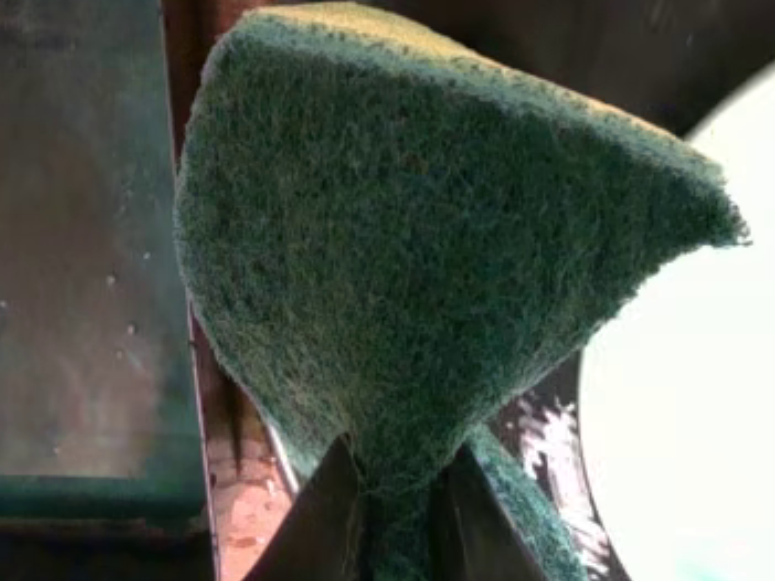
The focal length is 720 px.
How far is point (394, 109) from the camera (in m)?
0.079
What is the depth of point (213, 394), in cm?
20.6
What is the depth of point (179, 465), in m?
0.217
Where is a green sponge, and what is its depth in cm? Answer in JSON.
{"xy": [433, 210], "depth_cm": 8.0}
